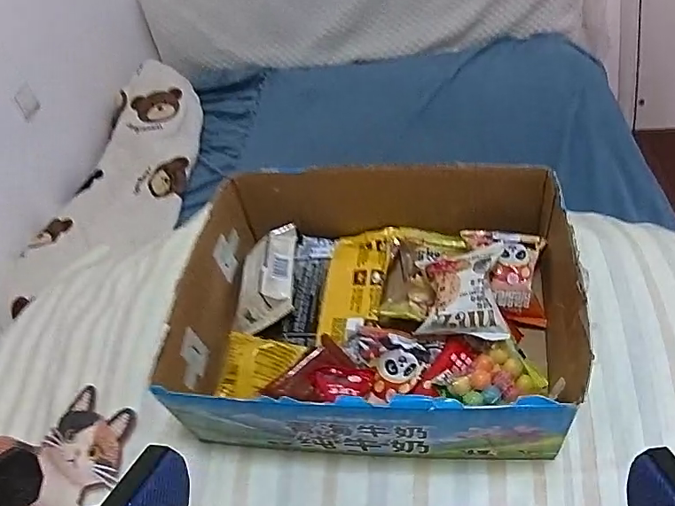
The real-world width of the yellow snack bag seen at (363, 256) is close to 5.6 cm.
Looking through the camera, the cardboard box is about 53.4 cm away.
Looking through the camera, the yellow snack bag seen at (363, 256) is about 52.4 cm away.
